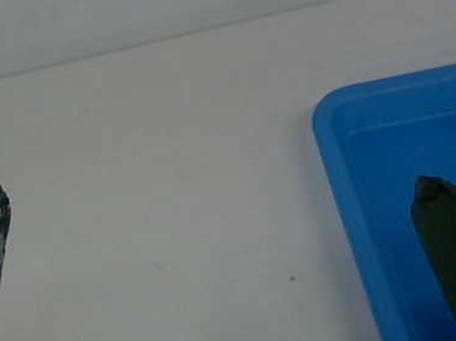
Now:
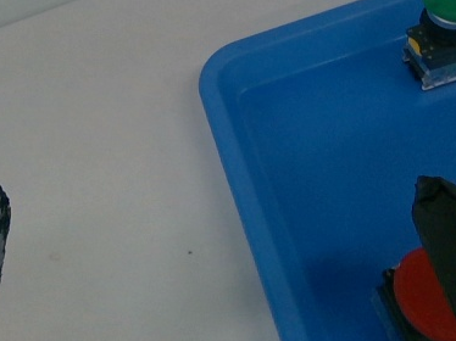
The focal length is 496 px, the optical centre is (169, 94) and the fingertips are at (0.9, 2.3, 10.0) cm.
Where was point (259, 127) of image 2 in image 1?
[368, 169]
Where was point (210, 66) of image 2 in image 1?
[323, 106]
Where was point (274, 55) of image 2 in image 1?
[388, 102]
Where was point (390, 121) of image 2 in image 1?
out of view
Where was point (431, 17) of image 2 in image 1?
out of view
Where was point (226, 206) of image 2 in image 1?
[334, 238]
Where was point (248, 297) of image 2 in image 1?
[354, 330]
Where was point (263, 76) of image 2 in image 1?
[375, 121]
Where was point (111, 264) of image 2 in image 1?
[213, 280]
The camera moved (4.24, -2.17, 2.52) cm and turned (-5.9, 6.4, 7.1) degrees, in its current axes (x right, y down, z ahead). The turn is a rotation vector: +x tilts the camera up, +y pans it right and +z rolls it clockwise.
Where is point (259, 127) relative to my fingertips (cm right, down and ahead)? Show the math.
In image 1: (368, 169)
Lens distortion: small
Corrected for the turn = (368, 169) rotated by (5.9, -6.4, -7.1) degrees = (309, 95)
Shift in x = 309 − 259 = 50 px
Pixels from centre = 309 − 169 = 140 px
Depth = (focal length × move right − pixels from centre × move ahead) ÷ shift = (496 × 4.24 − 140 × 2.52) ÷ 50 = (2103.04 − 352.8) ÷ 50 = 1750.24 ÷ 50 = 35.0 cm
Right of the camera = (x − centre x) × depth ÷ focal length = (259 − 169) × 35.0 ÷ 496 = 6.4 cm
Down from the camera = (y − centre y) × depth ÷ focal length = (127 − 94) × 35.0 ÷ 496 = 2.3 cm
From the fingertips = (right, down, depth) − fingertips = (6.4, 2.3, 35.0) − (0.9, 2.3, 10.0) = (5.5, 0.0, 25.0) cm
Between the fingers? no
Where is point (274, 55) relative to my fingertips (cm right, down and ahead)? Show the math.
In image 1: (388, 102)
Lens distortion: small
Corrected for the turn = (388, 102) rotated by (5.9, -6.4, -7.1) degrees = (322, 29)
Shift in x = 322 − 274 = 48 px
Pixels from centre = 322 − 169 = 153 px
Depth = (focal length × move right − pixels from centre × move ahead) ÷ shift = (496 × 4.24 − 153 × 2.52) ÷ 48 = (2103.04 − 385.56) ÷ 48 = 1717.48 ÷ 48 = 35.8 cm
Right of the camera = (x − centre x) × depth ÷ focal length = (274 − 169) × 35.8 ÷ 496 = 7.6 cm
Down from the camera = (y − centre y) × depth ÷ focal length = (55 − 94) × 35.8 ÷ 496 = -2.8 cm
From the fingertips = (right, down, depth) − fingertips = (7.6, -2.8, 35.8) − (0.9, 2.3, 10.0) = (6.7, -5.1, 25.8) cm
Between the fingers? no
